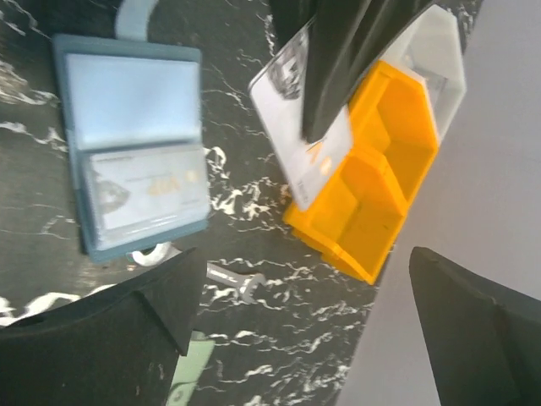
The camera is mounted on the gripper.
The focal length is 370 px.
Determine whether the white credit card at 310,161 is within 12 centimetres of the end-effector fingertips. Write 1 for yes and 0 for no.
1
